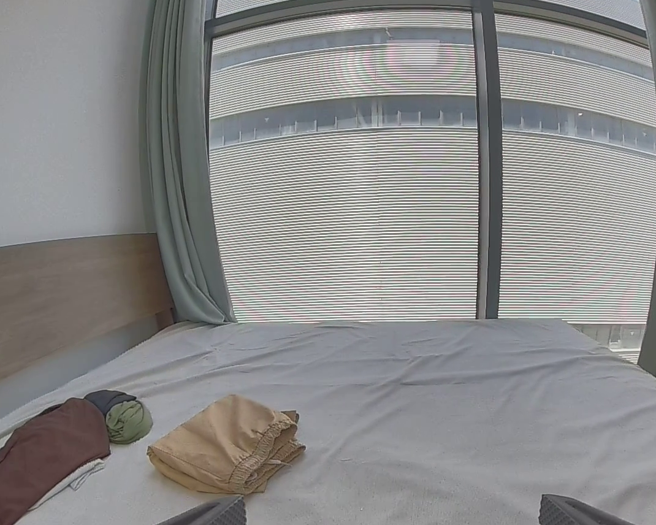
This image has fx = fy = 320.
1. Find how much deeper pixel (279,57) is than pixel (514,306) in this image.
about 0.28 metres
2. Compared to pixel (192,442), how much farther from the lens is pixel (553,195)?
about 0.77 metres
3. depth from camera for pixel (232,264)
about 1.65 metres
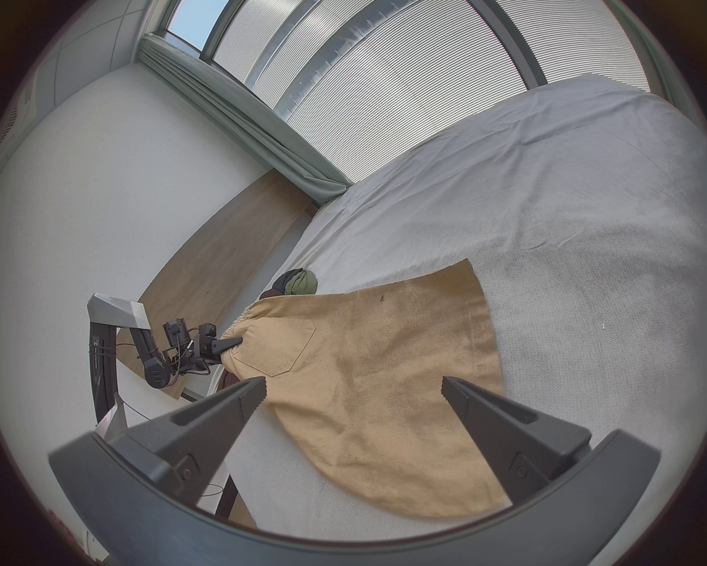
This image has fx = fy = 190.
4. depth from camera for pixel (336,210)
about 1.00 metres
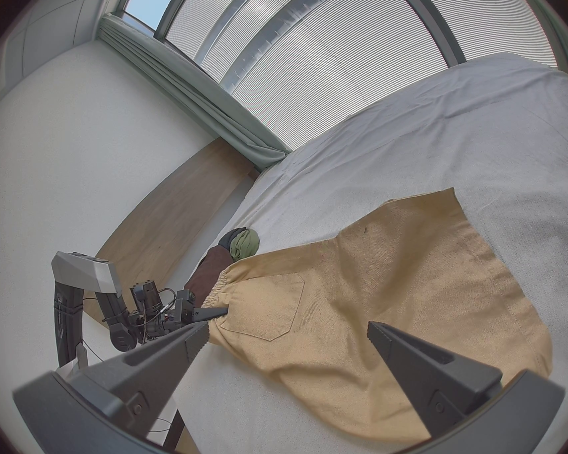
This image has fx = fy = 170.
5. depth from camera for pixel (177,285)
about 0.84 metres
